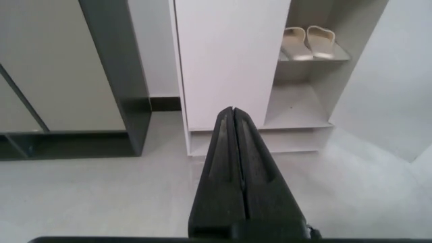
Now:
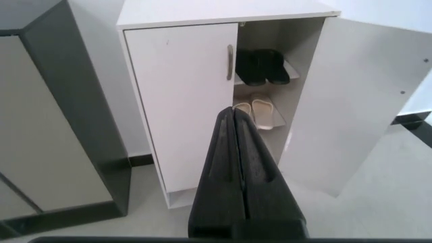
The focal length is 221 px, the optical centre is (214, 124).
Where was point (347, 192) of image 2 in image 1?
[417, 169]
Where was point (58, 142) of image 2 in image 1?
[64, 25]
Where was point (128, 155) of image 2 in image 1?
[149, 96]
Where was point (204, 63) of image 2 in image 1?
out of view
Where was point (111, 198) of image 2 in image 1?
[123, 127]
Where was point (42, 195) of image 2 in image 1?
[48, 106]
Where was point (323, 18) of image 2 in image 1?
out of view
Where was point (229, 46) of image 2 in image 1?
out of view
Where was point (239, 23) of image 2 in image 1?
out of view
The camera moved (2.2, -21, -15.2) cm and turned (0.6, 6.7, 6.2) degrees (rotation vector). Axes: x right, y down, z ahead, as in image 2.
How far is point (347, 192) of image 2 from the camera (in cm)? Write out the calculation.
Same point in image 1: (417, 169)
Lens distortion: small
Corrected for the turn = (417, 169) rotated by (-0.6, -6.7, -6.2) degrees = (377, 148)
Disparity in y = 148 − 192 = -44 px
Pixels from centre = 148 − 124 = 24 px
Depth = (focal length × move down − pixels from centre × move ahead) / disparity = (221 × (-21) − 24 × (-15.2)) / (-44) = (-4641 − (-364.8)) / (-44) = -4276.2 / (-44) = 97.2 cm
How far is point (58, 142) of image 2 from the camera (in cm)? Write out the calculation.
Same point in image 1: (64, 25)
Lens distortion: small
Corrected for the turn = (64, 25) rotated by (-0.6, -6.7, -6.2) degrees = (13, 38)
Disparity in y = 38 − 142 = -104 px
Pixels from centre = 38 − 124 = -86 px
Depth = (focal length × move down − pixels from centre × move ahead) / disparity = (221 × (-21) − (-86) × (-15.2)) / (-104) = (-4641 − 1307.2) / (-104) = -5948.2 / (-104) = 57.2 cm
